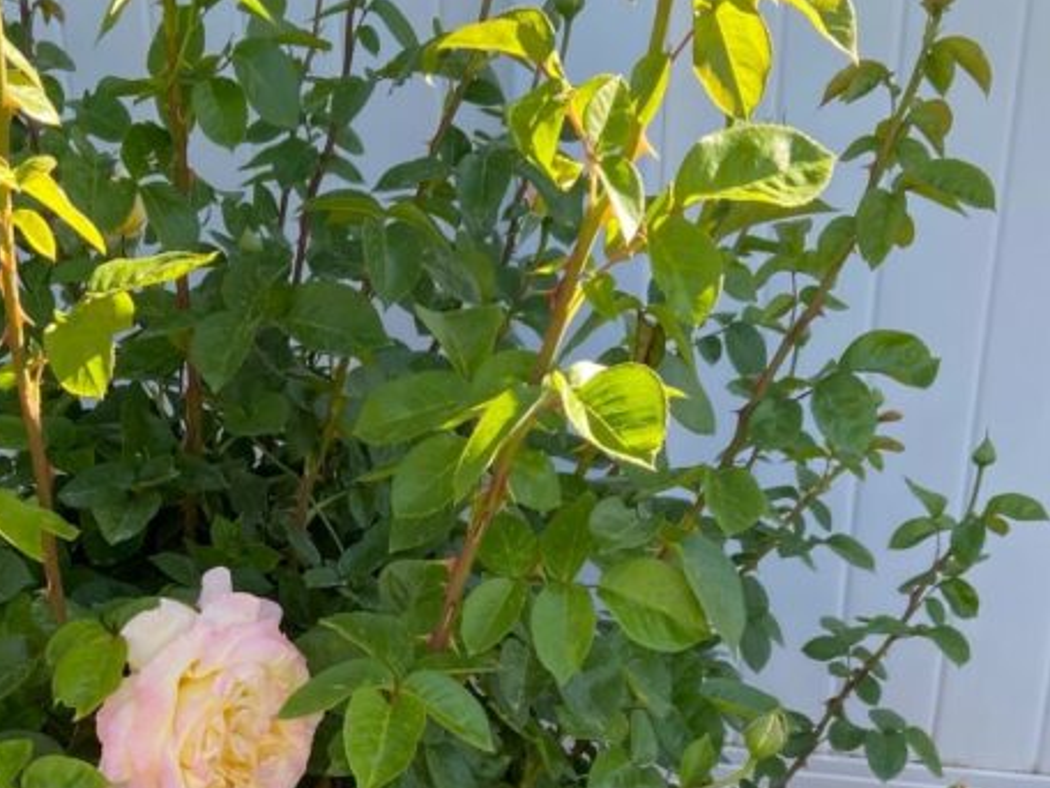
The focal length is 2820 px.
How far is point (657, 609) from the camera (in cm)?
118.4
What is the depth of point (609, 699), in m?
1.30
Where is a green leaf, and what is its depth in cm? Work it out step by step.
Location: (754, 167)
Endpoints: (678, 171), (837, 164)
Size in pixels = sqrt((837 - 678)**2 + (171 - 164)**2) = 159 px
True size ~ 5.7 cm
Depth = focal length * true size / size in pixels = 2820 * 5.7 / 159 = 101.1 cm
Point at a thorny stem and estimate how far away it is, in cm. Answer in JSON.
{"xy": [10, 252], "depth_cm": 113.7}
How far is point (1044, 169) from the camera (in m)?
1.81
